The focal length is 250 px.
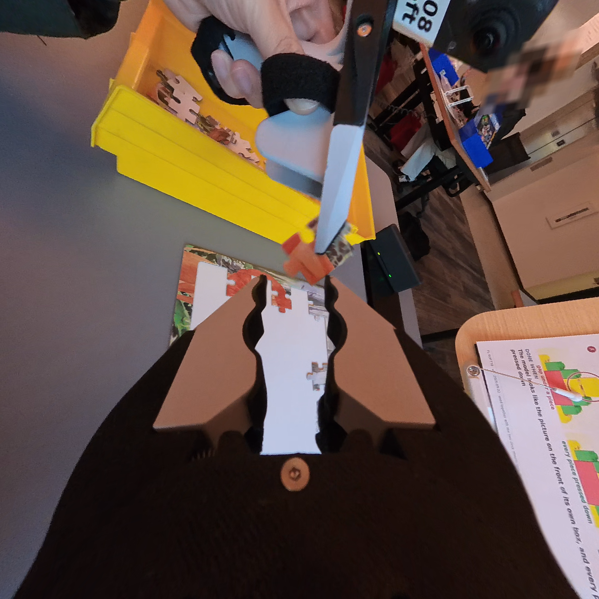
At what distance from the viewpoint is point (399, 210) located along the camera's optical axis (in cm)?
241.3

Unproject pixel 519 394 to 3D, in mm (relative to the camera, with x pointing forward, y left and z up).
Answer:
(285, -250, -108)

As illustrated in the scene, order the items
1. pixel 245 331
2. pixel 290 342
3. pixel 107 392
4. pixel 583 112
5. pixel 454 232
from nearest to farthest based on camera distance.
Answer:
pixel 245 331 → pixel 107 392 → pixel 290 342 → pixel 454 232 → pixel 583 112

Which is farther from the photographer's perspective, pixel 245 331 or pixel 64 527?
pixel 245 331

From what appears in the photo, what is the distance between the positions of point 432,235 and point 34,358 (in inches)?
136.23

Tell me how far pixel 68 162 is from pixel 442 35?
0.304 meters

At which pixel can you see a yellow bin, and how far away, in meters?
[210,168], 0.232 meters

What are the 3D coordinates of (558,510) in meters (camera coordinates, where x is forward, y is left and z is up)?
(0.245, -0.253, -0.206)

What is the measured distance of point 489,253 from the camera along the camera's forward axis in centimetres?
472.2

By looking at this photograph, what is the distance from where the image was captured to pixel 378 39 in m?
0.110

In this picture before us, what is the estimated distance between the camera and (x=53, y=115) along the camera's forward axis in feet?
0.742

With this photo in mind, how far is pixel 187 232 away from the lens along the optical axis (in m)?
0.275

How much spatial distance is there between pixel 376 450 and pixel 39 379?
226 millimetres

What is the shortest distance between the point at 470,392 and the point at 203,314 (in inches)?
12.75

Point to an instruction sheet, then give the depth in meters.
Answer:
(551, 421), 0.268 meters

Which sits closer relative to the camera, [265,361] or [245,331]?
[245,331]

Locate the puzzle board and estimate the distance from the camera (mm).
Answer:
(291,349), 316 mm

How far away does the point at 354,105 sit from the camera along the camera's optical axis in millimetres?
120

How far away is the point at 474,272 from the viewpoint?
3.723 meters

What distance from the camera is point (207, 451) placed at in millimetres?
65
